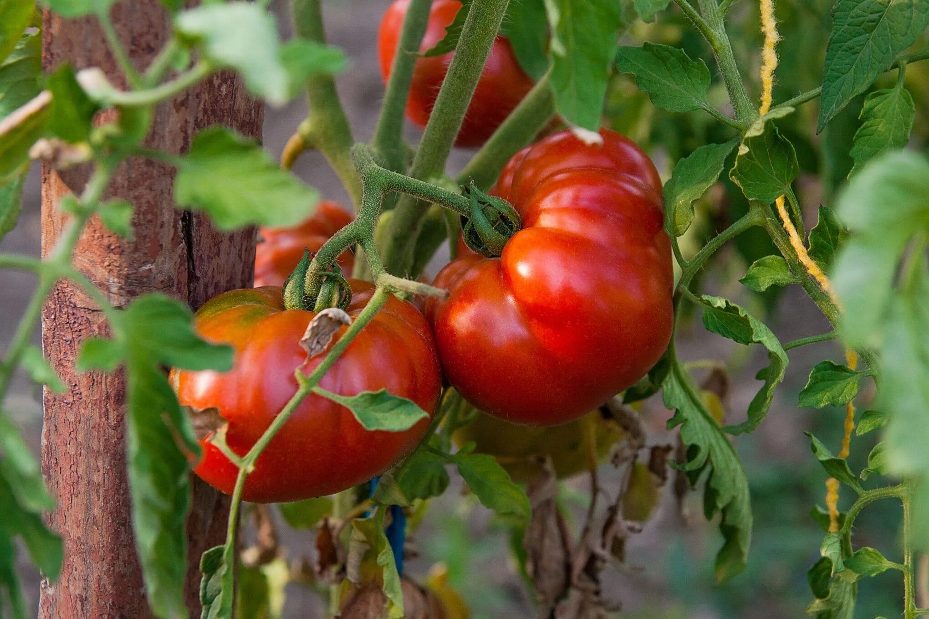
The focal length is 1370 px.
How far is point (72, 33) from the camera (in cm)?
39.4
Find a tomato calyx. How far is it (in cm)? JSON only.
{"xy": [489, 222], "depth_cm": 44.8}
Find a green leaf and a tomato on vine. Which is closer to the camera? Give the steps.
Green leaf: pixel (718, 468), depth ≈ 47.6 cm
Tomato on vine: pixel (563, 286), depth ≈ 42.1 cm
Depths: 42.1 < 47.6
Closer to the camera: tomato on vine
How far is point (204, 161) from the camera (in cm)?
33.0
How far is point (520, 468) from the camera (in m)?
0.55
